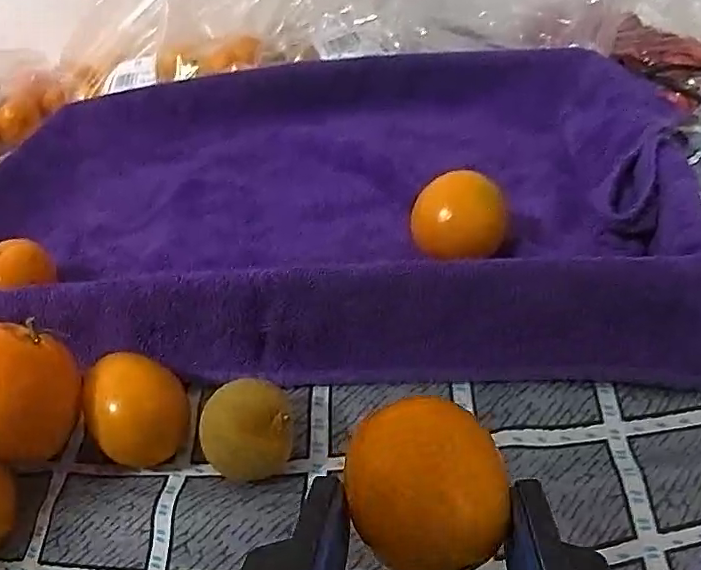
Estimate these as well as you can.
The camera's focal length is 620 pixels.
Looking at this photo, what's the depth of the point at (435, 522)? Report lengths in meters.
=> ~0.092 metres
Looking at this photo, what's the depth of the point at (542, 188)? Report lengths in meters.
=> ~0.252 metres
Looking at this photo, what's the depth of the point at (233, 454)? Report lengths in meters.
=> ~0.155 metres
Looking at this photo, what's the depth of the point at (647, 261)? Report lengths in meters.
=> ~0.157 metres
